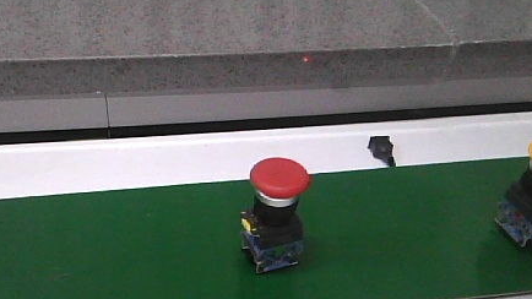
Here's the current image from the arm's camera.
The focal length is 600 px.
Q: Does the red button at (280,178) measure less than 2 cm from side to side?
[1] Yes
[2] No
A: [2]
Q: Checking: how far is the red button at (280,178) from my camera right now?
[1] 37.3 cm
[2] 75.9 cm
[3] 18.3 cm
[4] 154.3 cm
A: [1]
